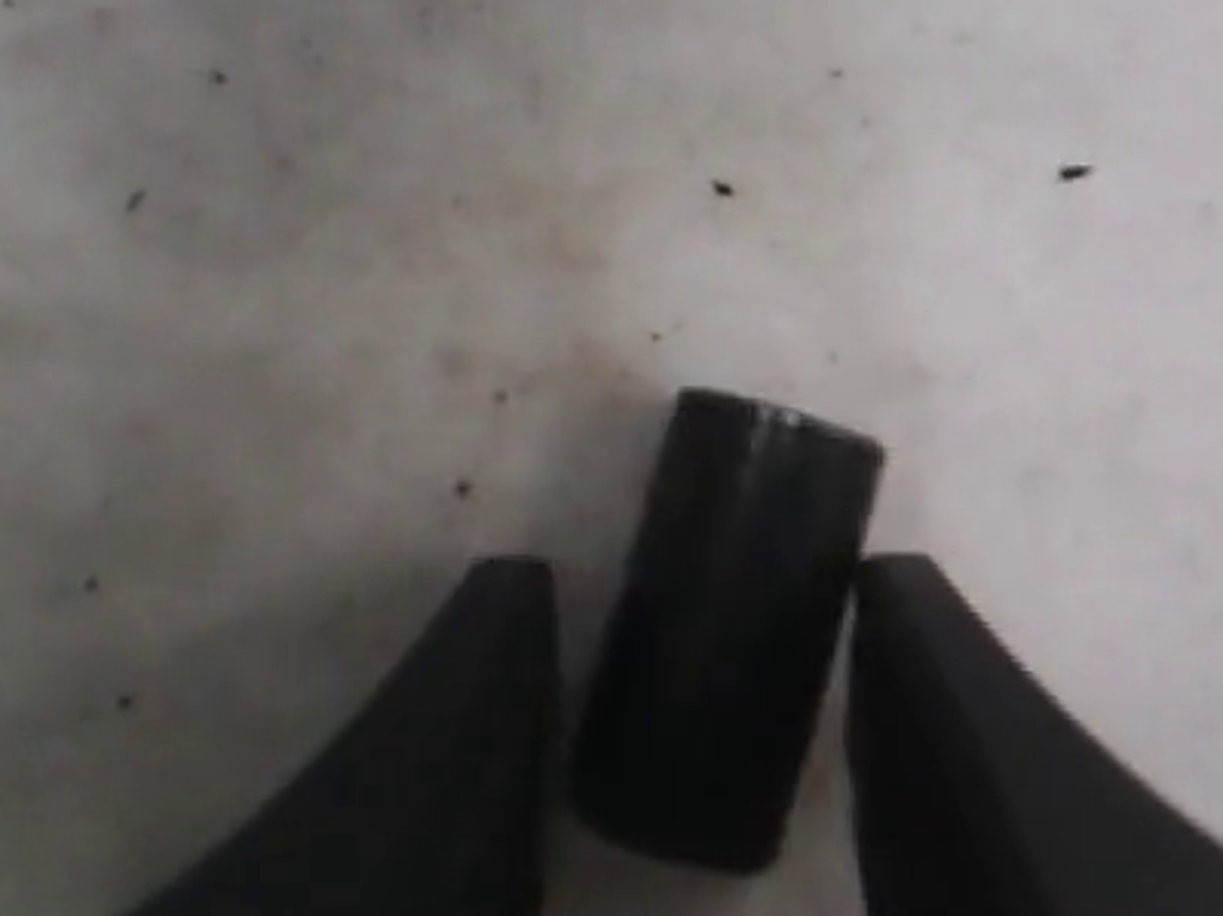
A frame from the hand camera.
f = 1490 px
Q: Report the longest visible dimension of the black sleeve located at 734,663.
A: I'd say 34 mm.
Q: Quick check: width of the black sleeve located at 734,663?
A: Looks like 17 mm.
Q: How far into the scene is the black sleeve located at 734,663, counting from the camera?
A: Estimated at 109 mm.
